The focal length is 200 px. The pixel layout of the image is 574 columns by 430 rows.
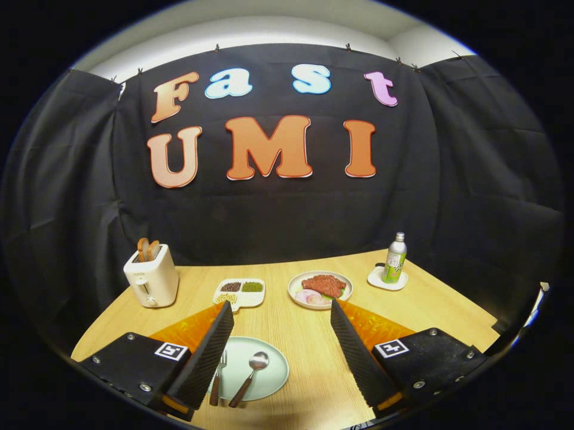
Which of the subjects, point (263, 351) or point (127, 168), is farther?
point (127, 168)

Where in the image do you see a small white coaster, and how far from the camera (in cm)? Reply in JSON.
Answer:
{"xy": [377, 279], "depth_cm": 56.7}

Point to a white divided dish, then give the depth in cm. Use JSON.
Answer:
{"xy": [240, 293], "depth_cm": 52.9}

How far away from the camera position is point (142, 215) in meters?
0.788

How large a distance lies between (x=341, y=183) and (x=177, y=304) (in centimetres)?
81.2

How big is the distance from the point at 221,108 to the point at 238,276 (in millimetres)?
797

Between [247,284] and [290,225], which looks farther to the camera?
[290,225]

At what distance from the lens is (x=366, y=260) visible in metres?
0.726

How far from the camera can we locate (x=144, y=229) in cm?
80.6

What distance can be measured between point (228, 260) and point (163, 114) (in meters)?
0.871

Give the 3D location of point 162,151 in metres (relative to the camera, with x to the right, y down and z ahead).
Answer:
(-0.564, -0.342, 0.720)

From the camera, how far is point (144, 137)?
692mm

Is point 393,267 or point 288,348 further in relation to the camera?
point 393,267

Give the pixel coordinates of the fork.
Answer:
(217, 377)

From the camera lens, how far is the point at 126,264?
15.90 inches

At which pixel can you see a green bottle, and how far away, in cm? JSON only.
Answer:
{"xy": [394, 258], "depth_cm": 50.4}

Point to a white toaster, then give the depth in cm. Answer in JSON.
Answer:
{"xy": [152, 278], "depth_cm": 41.0}

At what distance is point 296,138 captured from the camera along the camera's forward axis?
750 millimetres

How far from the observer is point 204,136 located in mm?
722

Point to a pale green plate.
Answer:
[270, 373]

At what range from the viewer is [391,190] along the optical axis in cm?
83.5

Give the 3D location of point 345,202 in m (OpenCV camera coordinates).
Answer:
(0.258, -0.063, 0.832)

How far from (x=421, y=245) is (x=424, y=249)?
46mm
